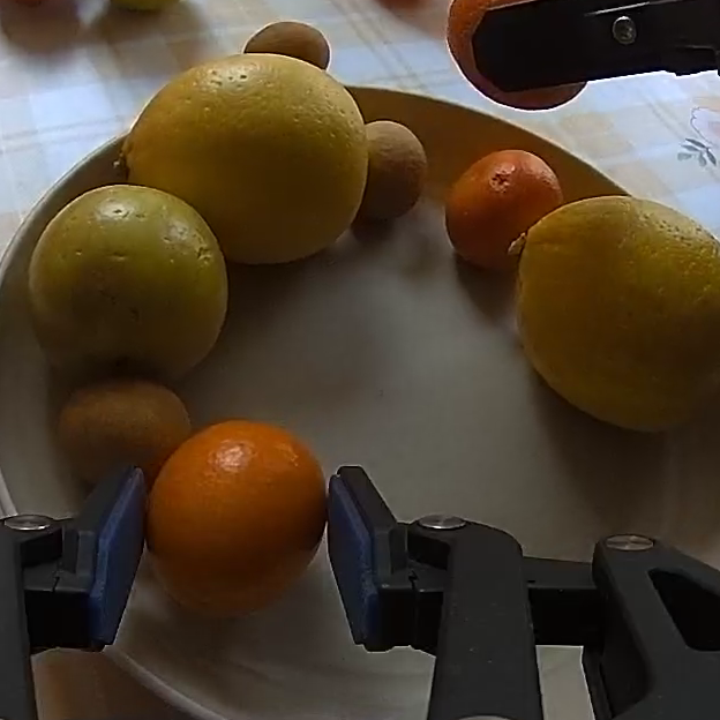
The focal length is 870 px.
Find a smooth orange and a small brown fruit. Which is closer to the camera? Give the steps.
Smooth orange: at (237, 502), depth ~ 14.3 cm
Small brown fruit: at (397, 159), depth ~ 24.6 cm
Comparison: 14.3 < 24.6
Closer to the camera: smooth orange
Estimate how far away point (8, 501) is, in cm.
16.2
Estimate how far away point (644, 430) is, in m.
0.199
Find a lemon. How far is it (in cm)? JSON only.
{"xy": [635, 309], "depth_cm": 18.5}
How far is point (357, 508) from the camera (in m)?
0.125
